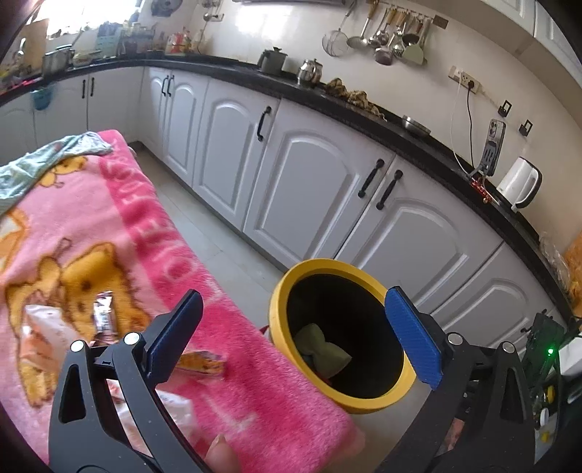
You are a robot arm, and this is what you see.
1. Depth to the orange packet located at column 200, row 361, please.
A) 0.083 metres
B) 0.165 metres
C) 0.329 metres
B
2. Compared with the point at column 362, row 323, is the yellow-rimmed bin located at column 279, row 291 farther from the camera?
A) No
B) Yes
A
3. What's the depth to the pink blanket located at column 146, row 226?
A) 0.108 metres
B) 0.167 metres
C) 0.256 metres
C
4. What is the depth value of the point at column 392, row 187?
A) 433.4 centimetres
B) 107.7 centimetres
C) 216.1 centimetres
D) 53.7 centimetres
D
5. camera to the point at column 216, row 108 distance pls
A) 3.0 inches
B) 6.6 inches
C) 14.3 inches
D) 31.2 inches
D
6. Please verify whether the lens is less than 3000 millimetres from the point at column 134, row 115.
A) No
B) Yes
B
